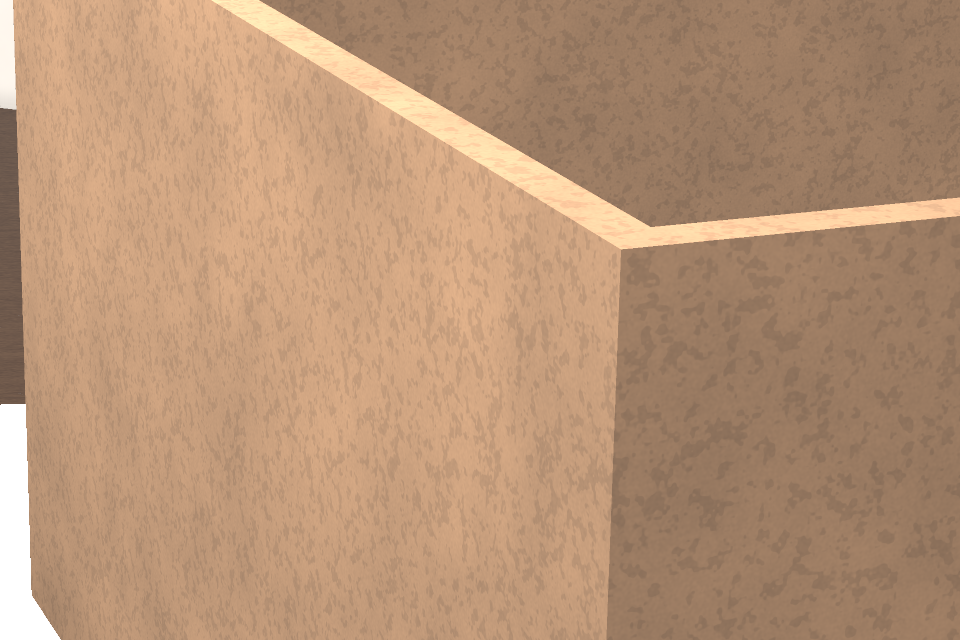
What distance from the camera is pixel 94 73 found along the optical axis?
71.1cm

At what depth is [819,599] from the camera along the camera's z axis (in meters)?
0.461

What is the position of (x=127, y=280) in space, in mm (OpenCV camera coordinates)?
(-90, -10, 701)

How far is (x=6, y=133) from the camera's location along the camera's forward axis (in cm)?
455.3

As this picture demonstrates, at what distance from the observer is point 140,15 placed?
66.6cm

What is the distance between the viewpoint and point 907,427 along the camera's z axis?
458 millimetres

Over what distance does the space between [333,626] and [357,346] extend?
0.067m

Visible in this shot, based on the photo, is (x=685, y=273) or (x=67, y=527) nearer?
(x=685, y=273)

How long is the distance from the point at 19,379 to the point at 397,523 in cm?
288.1

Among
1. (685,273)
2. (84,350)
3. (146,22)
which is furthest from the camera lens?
(84,350)

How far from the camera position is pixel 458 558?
0.504m

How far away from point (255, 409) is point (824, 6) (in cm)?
33.7

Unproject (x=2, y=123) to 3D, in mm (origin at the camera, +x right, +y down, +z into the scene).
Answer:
(-803, -330, 4619)

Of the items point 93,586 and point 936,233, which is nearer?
point 936,233

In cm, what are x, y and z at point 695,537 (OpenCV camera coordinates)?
(3.5, 3.5, 44.7)

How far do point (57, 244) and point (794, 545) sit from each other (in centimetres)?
36.0

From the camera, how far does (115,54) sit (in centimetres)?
69.0

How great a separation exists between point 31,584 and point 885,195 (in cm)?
30.6

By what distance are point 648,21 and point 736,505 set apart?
1.403 feet

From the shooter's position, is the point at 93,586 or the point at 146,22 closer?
the point at 146,22

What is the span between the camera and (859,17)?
88.8 cm

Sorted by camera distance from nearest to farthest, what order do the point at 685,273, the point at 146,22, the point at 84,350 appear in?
the point at 685,273
the point at 146,22
the point at 84,350

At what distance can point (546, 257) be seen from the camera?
17.85 inches
